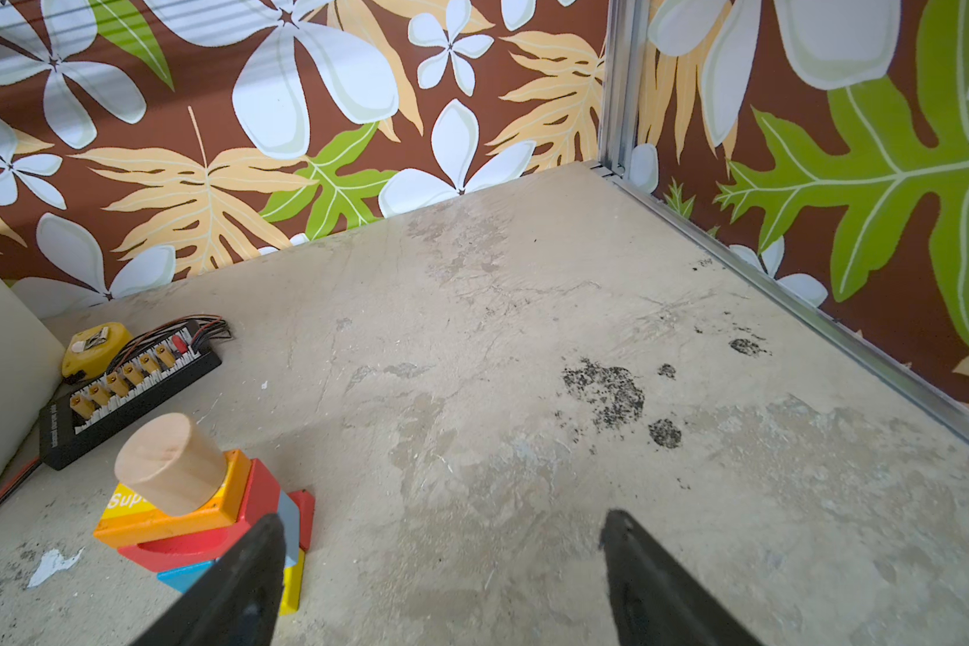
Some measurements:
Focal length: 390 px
Q1. To turn away from the black connector board located at (126,388), should the wrist camera pan left or right?
A1. right

Q2. If someone wants to set a spoon beside the tan cylinder located at (168,463) on the same side as the gripper, which side, right or left, in the camera's view should they use?
A2. right

